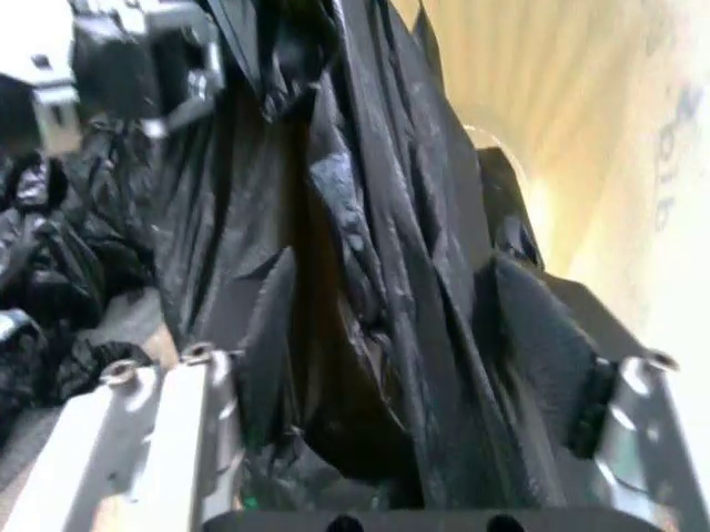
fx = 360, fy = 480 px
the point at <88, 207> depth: 73 cm
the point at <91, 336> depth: 73 cm
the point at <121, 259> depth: 76 cm
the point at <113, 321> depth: 76 cm
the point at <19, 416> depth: 62 cm
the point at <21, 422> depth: 62 cm
